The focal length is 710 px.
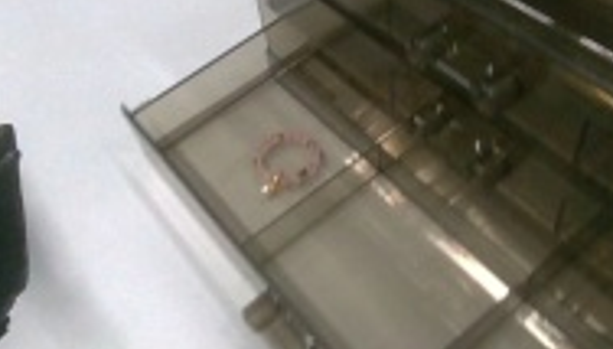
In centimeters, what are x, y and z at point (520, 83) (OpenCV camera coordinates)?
(5.5, -2.4, 18.3)

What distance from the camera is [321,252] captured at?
26.1cm

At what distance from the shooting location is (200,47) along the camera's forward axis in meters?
0.338

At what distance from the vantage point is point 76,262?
27.4 centimetres

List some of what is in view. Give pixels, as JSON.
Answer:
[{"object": "small ring", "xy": [285, 161]}]

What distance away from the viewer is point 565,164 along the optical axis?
0.614 feet

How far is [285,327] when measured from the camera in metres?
0.228

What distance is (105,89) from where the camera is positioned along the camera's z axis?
0.329 m

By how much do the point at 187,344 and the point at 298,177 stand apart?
0.076m

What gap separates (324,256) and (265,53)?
3.70 inches

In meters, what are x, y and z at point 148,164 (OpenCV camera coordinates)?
(-0.067, -0.004, 0.299)

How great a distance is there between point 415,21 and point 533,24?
41 millimetres

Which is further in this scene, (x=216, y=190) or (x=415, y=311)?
(x=216, y=190)

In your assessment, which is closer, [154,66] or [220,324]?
[220,324]

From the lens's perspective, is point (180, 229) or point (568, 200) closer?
point (568, 200)

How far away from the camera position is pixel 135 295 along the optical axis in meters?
0.262

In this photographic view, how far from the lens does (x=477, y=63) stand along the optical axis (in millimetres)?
191

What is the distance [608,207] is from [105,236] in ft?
0.603
